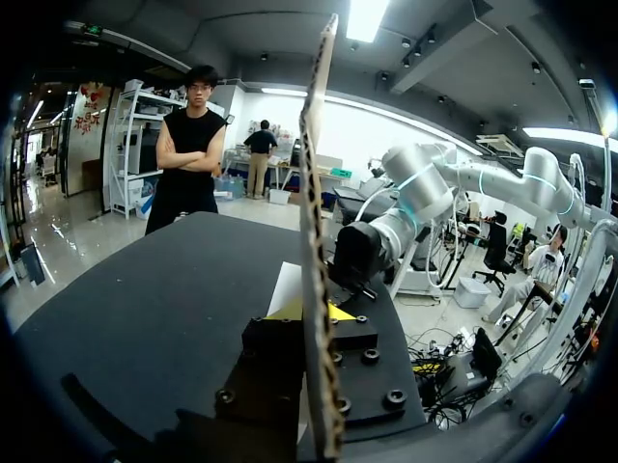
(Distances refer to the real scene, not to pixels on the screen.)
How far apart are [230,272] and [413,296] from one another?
1876 mm

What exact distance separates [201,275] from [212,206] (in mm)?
937

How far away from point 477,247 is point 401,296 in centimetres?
456.8

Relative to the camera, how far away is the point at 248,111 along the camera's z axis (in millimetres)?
4359

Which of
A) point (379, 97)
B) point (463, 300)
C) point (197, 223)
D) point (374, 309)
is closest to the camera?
point (374, 309)

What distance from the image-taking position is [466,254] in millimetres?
3548

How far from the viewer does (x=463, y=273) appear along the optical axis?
2.55 metres

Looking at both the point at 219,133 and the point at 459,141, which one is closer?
the point at 219,133

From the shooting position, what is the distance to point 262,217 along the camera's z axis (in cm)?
315.0

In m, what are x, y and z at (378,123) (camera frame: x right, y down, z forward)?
(1.630, -2.488, 4.310)

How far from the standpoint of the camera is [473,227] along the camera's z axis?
1621 mm

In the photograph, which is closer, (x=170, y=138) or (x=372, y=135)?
(x=170, y=138)

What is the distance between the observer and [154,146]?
2.29m

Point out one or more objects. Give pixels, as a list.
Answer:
- cardboard [311, 241]

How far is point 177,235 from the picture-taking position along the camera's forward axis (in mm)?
508

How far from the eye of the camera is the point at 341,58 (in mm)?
3146

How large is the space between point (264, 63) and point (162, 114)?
280.4 centimetres

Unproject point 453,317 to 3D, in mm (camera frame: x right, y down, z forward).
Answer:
(1358, 871, 1448)
